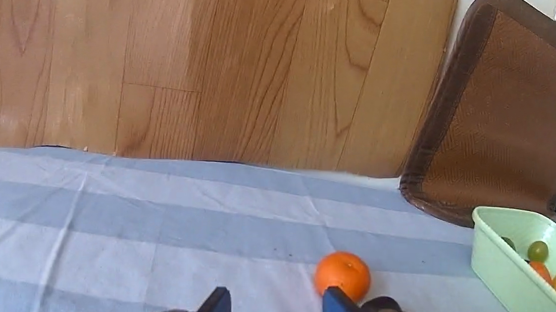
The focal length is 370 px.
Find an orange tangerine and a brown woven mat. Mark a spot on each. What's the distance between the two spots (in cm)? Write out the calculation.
Orange tangerine: at (343, 274), depth ≈ 24.0 cm
Brown woven mat: at (506, 107), depth ≈ 43.0 cm
Difference in the image plane ≈ 32.8 cm
Depth difference = 43.0 − 24.0 = 19.0 cm
Straight-line distance = √(difference in the image plane² + depth difference²) = √(32.8² + 19.0²) = 37.9 cm
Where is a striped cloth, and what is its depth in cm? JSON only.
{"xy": [51, 226], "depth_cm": 24.0}
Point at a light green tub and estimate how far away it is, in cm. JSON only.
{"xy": [516, 290], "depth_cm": 27.2}
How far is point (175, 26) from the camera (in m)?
0.33
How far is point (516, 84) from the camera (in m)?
0.41
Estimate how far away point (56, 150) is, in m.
0.35
